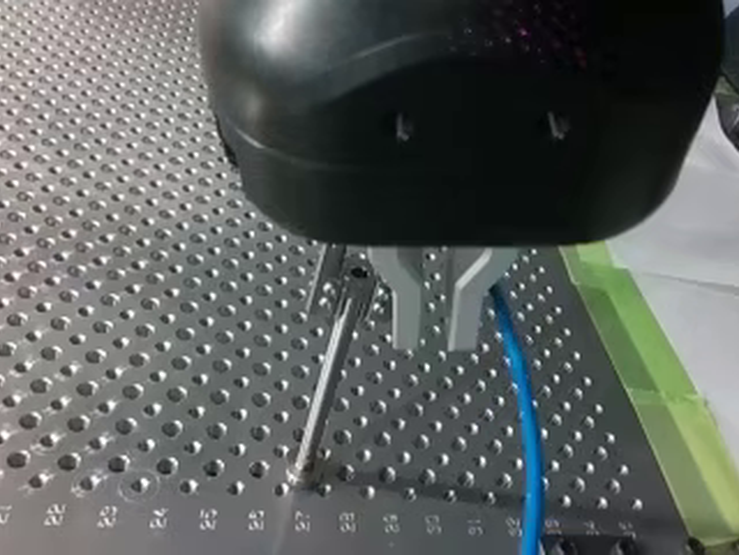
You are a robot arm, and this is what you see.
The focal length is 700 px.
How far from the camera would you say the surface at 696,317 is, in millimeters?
Around 485 millimeters
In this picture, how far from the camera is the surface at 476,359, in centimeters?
Around 40.4 centimeters
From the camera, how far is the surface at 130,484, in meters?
Around 0.298 meters
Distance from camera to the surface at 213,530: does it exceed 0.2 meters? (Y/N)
Y
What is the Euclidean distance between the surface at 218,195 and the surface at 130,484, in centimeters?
Around 22.2 centimeters
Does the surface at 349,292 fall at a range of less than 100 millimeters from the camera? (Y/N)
N
